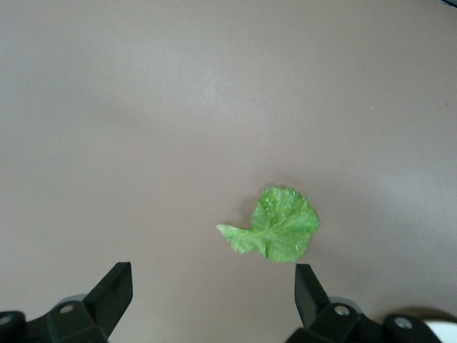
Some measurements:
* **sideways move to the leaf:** right 9.9 centimeters
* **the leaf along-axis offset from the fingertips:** 29.3 centimeters
